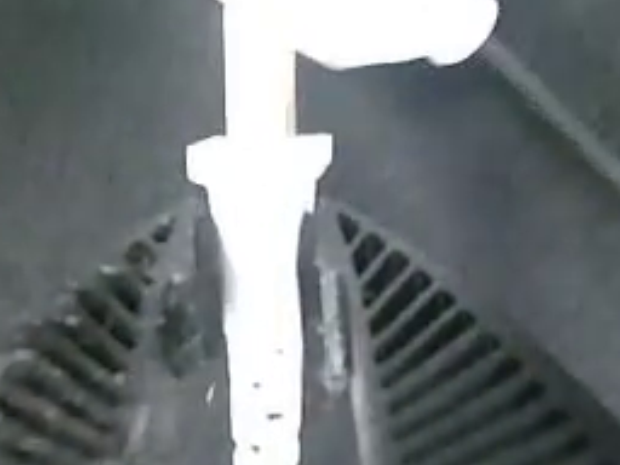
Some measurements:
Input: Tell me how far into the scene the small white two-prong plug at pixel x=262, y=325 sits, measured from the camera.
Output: Approximately 130 mm.
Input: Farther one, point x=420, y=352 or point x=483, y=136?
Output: Farther: point x=483, y=136
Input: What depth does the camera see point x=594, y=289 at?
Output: About 171 mm from the camera.
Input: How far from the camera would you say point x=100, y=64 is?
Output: About 155 mm.
